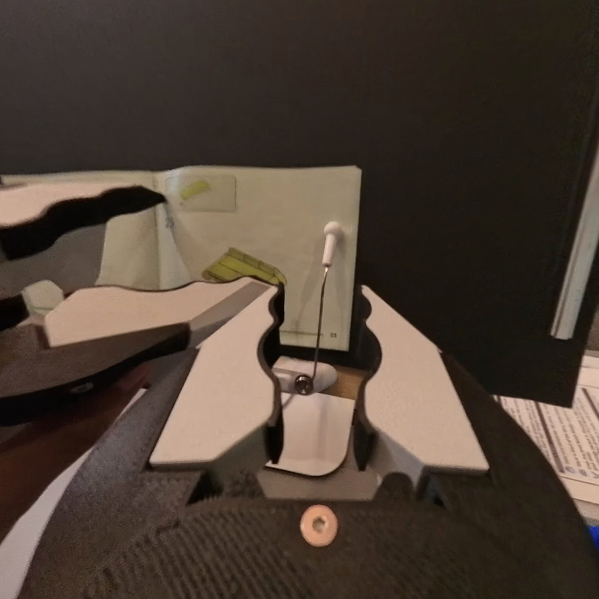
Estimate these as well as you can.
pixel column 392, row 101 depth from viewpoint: 15.6 centimetres
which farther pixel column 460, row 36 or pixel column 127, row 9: Pixel column 127, row 9
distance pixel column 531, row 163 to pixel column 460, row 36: 6.7 centimetres
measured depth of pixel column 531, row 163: 14.0 centimetres
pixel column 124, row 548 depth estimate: 4.8 centimetres
